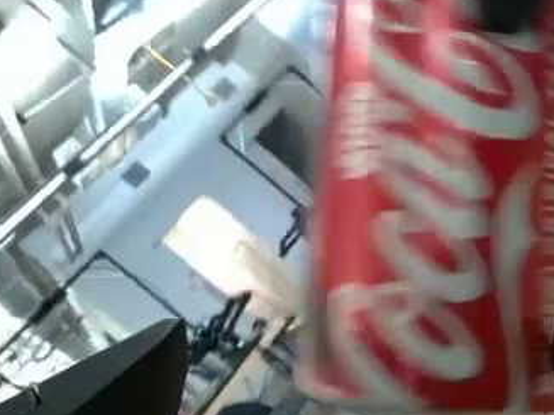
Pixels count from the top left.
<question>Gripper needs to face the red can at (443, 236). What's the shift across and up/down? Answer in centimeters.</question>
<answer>right by 1.3 / up by 2.2</answer>
